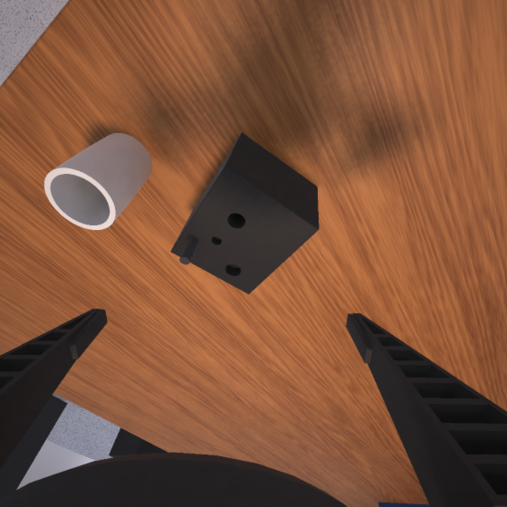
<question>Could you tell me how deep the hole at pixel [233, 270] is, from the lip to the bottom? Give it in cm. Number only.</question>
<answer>1</answer>
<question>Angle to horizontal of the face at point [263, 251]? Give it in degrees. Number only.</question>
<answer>0</answer>
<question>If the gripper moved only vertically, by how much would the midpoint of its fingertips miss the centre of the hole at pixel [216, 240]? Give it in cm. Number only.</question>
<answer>3</answer>
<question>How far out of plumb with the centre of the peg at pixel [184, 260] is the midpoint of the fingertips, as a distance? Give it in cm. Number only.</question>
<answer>5</answer>
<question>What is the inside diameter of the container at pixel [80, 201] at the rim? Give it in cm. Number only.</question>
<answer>4</answer>
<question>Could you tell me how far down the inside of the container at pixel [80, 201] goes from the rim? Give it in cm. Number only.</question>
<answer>6</answer>
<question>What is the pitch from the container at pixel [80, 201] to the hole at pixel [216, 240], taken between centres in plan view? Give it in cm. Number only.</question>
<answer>9</answer>
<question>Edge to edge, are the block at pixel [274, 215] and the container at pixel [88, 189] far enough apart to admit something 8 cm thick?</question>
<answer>no</answer>
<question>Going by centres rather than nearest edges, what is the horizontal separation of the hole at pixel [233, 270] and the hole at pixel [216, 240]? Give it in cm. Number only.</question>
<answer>3</answer>
